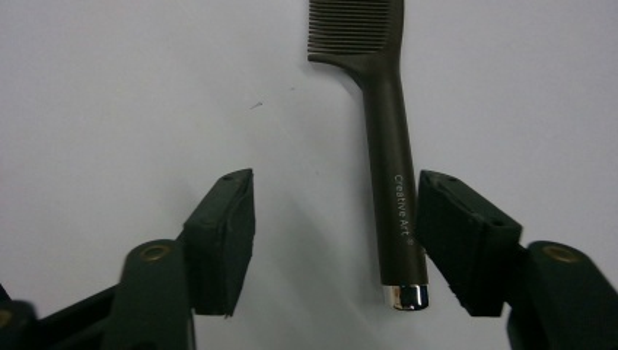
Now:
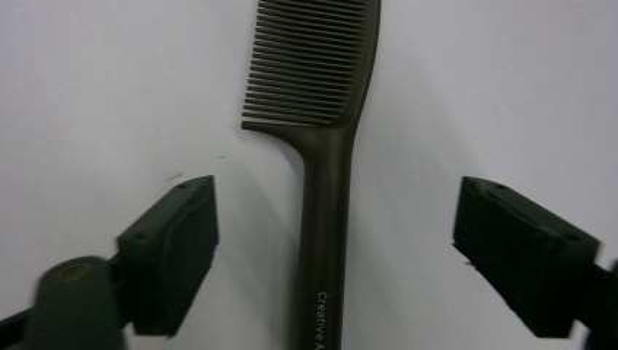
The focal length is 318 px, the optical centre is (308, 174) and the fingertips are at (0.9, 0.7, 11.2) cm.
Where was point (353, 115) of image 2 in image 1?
[396, 41]
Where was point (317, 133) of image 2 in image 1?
[368, 60]
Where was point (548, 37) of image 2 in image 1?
out of view
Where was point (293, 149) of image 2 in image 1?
[351, 78]
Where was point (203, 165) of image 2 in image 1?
[278, 95]
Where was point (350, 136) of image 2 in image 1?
[398, 61]
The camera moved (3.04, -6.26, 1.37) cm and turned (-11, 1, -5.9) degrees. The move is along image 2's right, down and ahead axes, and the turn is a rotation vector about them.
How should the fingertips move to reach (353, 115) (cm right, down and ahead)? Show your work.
Match in image 1: (396, 41)
Lens distortion: small
Without the rotation = (396, 41) rotated by (11, -1, 5.9) degrees = (417, -26)
Disparity in y = -26 - 115 = -141 px
Pixels from centre = -26 - 174 = -200 px
Depth = (focal length · move down - pixels from centre · move ahead) / disparity = (318 · (-6.26) - (-200) · 1.37) / (-141) = (-1990.68 - (-274)) / (-141) = -1716.68 / (-141) = 12.2 cm
Right of the camera = (x - centre x) · depth / focal length = (353 - 308) · 12.2 / 318 = 1.7 cm
Down from the camera = (y - centre y) · depth / focal length = (115 - 174) · 12.2 / 318 = -2.3 cm
Offset = (right, down, depth) - fingertips = (1.7, -2.3, 12.2) - (0.9, 0.7, 11.2) = (0.8, -3.0, 1.0) cm
Is that point where the fingertips would close? no
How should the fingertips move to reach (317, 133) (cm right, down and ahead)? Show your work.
Match in image 1: (368, 60)
Lens distortion: small
Without the rotation = (368, 60) rotated by (11, -1, 5.9) degrees = (383, -7)
Disparity in y = -7 - 133 = -140 px
Pixels from centre = -7 - 174 = -181 px
Depth = (focal length · move down - pixels from centre · move ahead) / disparity = (318 · (-6.26) - (-181) · 1.37) / (-140) = (-1990.68 - (-247.97)) / (-140) = -1742.71 / (-140) = 12.4 cm
Right of the camera = (x - centre x) · depth / focal length = (317 - 308) · 12.4 / 318 = 0.4 cm
Down from the camera = (y - centre y) · depth / focal length = (133 - 174) · 12.4 / 318 = -1.6 cm
Offset = (right, down, depth) - fingertips = (0.4, -1.6, 12.4) - (0.9, 0.7, 11.2) = (-0.5, -2.3, 1.2) cm
Is that point where the fingertips would close? no
